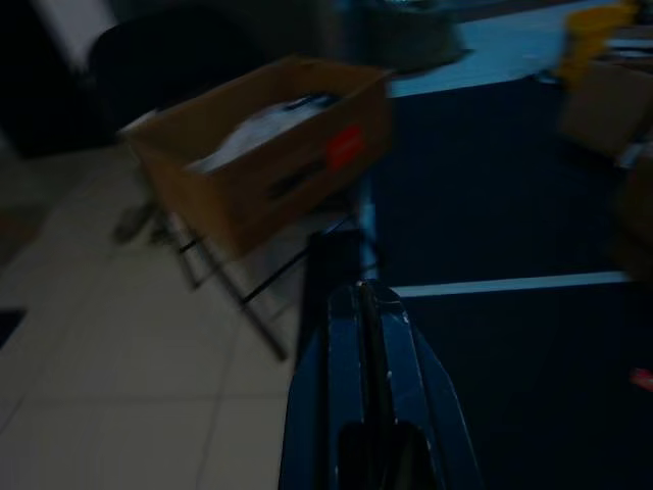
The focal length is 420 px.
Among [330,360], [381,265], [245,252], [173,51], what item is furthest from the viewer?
[381,265]

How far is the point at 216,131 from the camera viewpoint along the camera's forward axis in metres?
0.933

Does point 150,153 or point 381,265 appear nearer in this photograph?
point 150,153

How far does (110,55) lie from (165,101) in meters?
0.135

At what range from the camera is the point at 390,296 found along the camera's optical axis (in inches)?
3.56

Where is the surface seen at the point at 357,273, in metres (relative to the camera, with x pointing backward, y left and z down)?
(-1.202, -0.074, 0.085)

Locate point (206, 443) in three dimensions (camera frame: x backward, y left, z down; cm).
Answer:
(-91.3, 27.2, 43.6)

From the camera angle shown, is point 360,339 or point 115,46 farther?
point 115,46

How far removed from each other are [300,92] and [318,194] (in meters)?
0.350

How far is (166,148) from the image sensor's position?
879 millimetres

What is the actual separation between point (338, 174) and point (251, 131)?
0.204 m

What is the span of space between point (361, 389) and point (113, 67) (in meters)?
1.020

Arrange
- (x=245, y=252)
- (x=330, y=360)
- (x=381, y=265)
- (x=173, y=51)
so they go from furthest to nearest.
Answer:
(x=381, y=265), (x=173, y=51), (x=245, y=252), (x=330, y=360)

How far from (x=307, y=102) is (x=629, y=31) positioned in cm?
105.3

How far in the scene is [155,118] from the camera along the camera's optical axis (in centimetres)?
85.3

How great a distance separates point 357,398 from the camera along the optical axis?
0.224 feet

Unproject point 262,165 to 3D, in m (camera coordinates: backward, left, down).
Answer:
(-0.691, 0.113, -0.127)

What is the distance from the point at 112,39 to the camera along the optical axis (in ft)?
2.924

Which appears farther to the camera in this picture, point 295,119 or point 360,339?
point 295,119

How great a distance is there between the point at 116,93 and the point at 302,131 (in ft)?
1.495

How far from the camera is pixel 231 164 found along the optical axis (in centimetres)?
64.7

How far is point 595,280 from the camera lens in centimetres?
102.7

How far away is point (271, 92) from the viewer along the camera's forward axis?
989 mm
